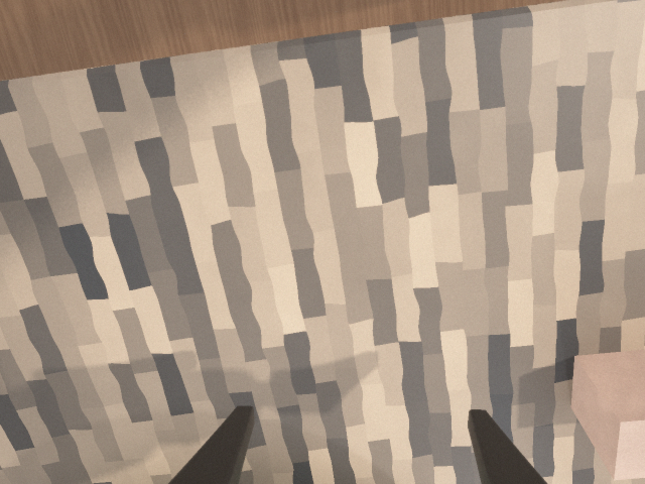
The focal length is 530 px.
Query: Does pixel (433, 217) fall at a range of less than 10 centimetres from the camera?
Result: no
Query: What's the range from the camera to pixel (49, 331)? (in centimeters)
Result: 22.3
Query: What's the 3D distance pixel (70, 219) to pixel (49, 331)? (in centimeters)
Result: 5.1
